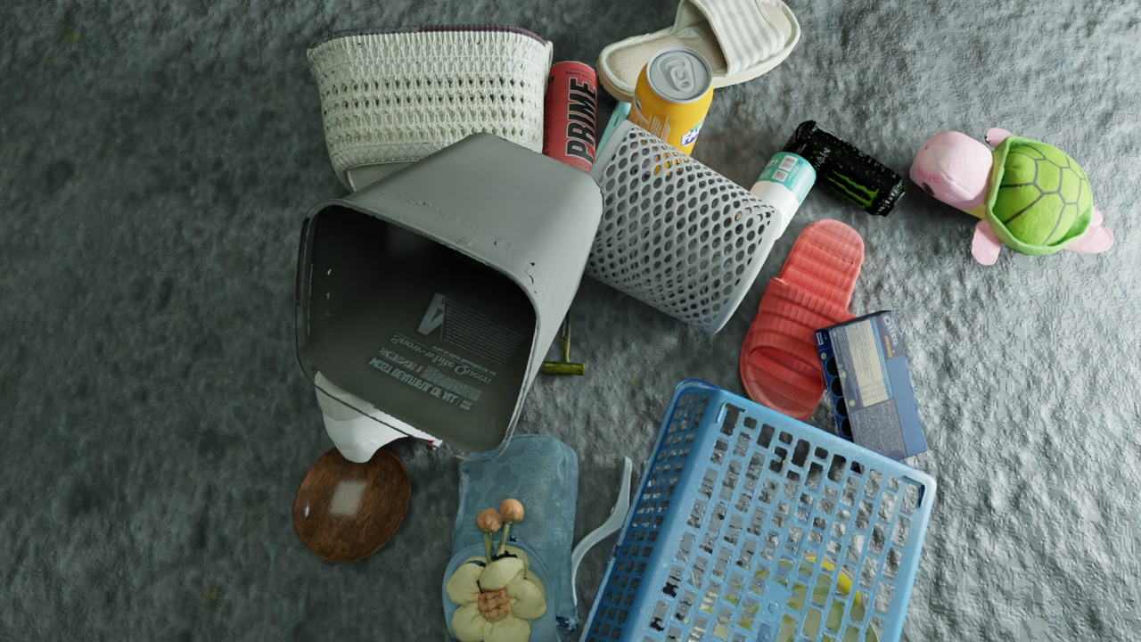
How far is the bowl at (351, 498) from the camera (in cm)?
77.8
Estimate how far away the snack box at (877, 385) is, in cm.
82.1
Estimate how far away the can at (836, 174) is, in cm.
92.4
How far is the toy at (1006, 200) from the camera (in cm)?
91.2
